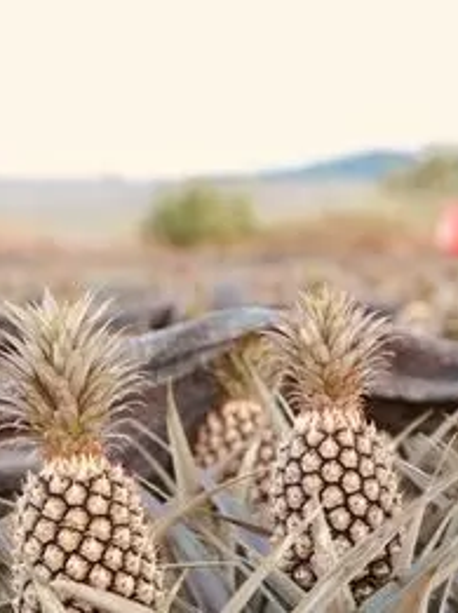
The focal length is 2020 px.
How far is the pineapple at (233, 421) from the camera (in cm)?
323.0
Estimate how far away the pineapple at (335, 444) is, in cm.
227.9
